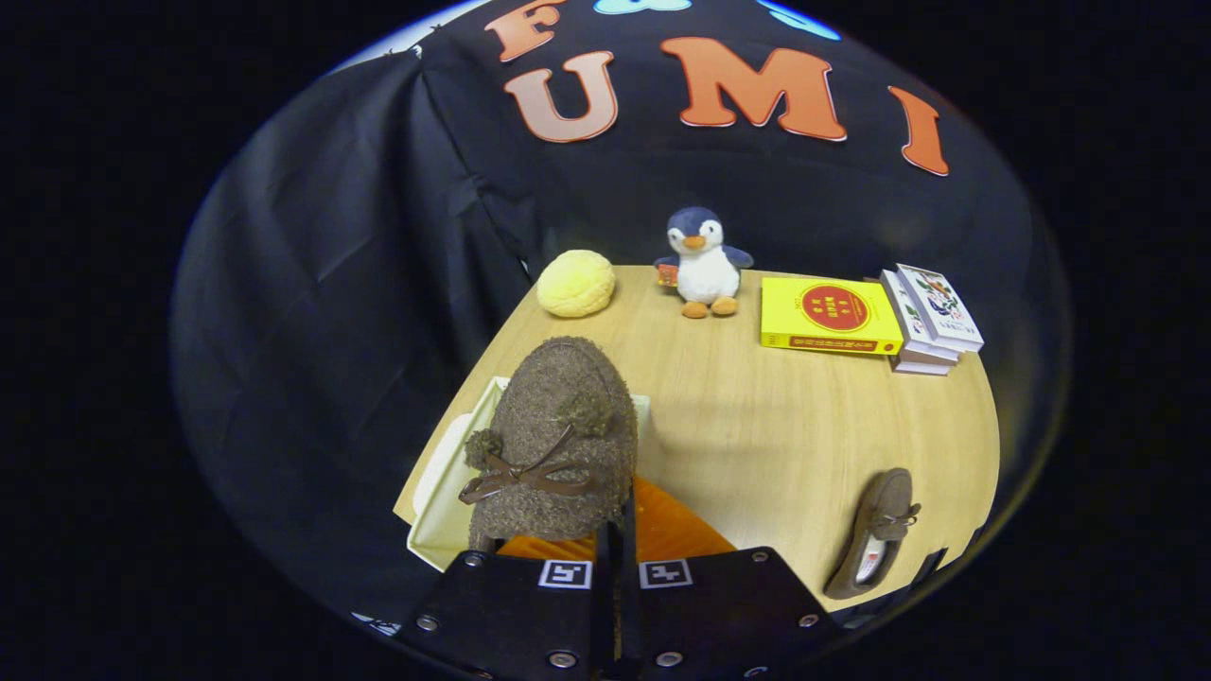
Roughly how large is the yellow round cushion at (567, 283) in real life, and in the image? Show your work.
True size ≈ 15.6 cm
Edge pixels: (536, 283), (614, 283)
Size in pixels = 614 - 536 = 78 px
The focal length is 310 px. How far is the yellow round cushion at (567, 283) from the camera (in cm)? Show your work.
Depth = focal length * true size / size in pixels = 310 * 15.6 / 78 = 62.0 cm
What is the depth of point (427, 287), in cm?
85.0
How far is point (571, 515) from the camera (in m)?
0.094
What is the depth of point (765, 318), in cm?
49.3
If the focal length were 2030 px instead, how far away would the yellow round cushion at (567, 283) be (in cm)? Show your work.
Depth = focal length * true size / size in pixels = 2030 * 15.6 / 78 = 406.0 cm
